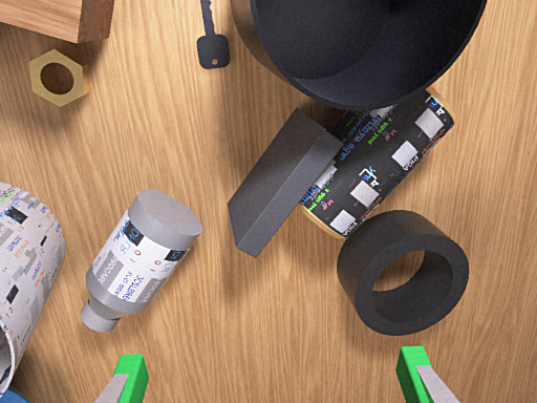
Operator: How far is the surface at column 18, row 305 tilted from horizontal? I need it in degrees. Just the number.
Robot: 88
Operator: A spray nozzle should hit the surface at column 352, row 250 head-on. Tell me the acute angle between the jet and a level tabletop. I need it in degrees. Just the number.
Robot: 0
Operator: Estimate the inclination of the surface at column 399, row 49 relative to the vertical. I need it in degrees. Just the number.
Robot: 1
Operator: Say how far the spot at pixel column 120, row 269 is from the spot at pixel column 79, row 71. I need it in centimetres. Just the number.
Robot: 13.8
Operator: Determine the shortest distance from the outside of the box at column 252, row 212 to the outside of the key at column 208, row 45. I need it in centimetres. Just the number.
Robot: 6.2
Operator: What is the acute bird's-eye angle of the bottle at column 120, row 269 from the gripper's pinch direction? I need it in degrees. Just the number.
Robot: 52
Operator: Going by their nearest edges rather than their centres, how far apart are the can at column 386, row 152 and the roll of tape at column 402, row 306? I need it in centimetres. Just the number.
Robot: 2.9
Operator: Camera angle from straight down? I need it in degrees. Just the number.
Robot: 26
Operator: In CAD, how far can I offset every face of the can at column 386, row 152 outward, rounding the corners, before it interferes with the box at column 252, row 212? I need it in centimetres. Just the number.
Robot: 0.4
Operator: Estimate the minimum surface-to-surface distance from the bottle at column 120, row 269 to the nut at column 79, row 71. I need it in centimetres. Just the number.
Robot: 7.5
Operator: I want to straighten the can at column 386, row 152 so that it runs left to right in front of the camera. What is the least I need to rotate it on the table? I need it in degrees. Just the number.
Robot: 50
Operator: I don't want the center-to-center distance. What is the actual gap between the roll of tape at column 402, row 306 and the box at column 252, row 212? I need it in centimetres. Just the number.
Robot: 9.8
